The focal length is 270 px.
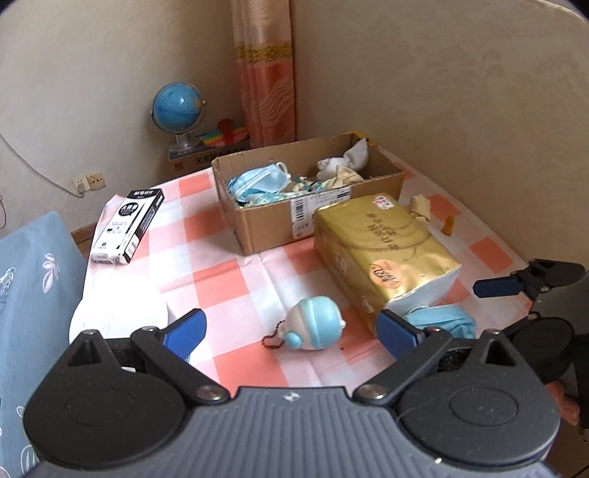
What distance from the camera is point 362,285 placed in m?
0.23

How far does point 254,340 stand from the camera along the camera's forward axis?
246 mm

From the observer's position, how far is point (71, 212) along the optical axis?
1062mm

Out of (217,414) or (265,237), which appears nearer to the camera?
(217,414)

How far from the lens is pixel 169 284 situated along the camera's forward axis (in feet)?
0.98

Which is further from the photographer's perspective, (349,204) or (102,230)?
(102,230)

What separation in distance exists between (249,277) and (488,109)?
0.40 metres

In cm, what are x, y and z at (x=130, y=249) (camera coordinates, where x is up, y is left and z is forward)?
(-0.2, 21.8, 32.7)

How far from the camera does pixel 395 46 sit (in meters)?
0.38

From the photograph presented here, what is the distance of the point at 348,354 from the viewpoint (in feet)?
0.75

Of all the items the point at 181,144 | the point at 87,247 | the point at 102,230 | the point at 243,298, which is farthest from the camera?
the point at 87,247

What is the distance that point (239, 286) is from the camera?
291 mm

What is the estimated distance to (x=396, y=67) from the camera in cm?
40.7

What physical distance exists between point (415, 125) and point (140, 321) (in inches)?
20.01

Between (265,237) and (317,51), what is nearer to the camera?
(265,237)

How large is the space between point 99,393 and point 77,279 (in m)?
0.88

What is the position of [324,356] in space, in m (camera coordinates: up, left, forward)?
(-0.096, -0.029, 0.230)

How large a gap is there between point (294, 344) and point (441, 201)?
1.091ft

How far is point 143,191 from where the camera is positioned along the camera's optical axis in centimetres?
40.9

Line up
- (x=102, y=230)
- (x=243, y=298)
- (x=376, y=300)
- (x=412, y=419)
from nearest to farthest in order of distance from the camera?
(x=412, y=419) → (x=376, y=300) → (x=243, y=298) → (x=102, y=230)

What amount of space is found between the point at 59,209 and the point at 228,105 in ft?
3.31

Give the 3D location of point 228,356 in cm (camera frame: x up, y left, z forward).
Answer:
(-10.0, 5.8, 23.5)

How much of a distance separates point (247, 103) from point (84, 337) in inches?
37.61
